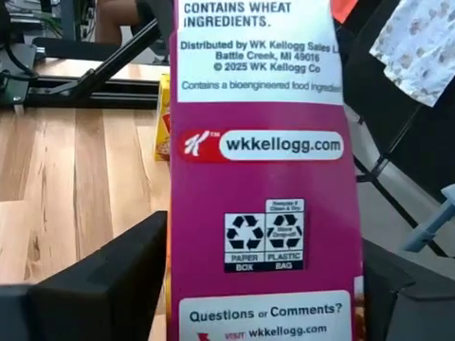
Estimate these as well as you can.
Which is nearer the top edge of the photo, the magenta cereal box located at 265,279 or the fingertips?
the fingertips
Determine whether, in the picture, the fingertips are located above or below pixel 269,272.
above
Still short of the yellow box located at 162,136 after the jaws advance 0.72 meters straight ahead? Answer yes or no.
no
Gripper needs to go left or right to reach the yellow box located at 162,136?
left
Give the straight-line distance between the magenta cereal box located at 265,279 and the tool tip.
4 centimeters
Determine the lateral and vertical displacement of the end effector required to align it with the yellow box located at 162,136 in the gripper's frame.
left by 8 centimeters, down by 5 centimeters
